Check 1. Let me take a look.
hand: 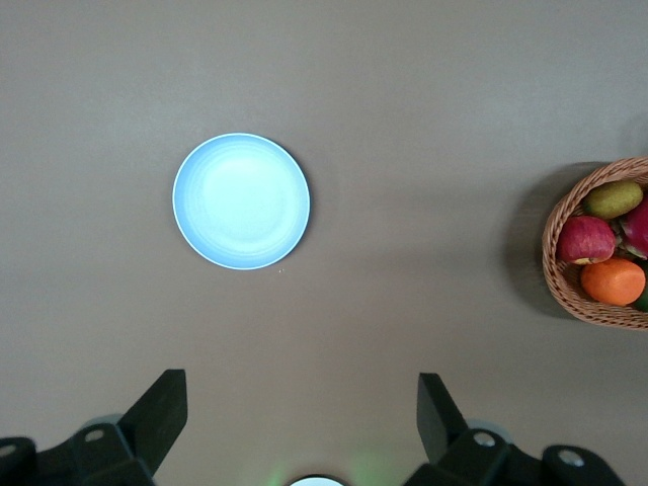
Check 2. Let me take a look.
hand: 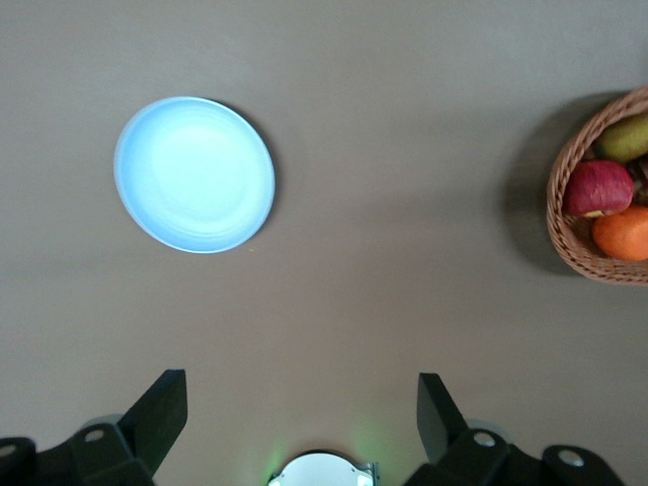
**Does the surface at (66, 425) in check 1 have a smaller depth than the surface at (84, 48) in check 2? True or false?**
False

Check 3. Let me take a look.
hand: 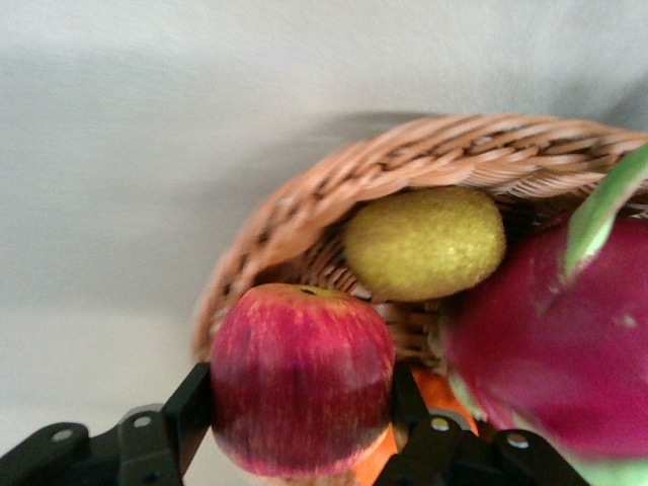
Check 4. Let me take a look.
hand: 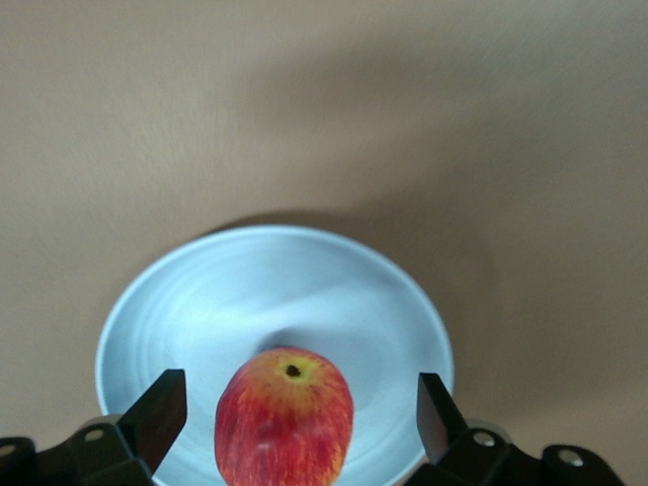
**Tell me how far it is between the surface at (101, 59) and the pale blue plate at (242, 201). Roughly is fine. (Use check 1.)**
276 millimeters

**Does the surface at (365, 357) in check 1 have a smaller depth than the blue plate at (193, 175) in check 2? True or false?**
False

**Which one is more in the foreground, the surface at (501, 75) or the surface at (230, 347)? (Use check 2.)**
The surface at (501, 75)

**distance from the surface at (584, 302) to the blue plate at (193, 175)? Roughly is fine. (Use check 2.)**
590 millimeters

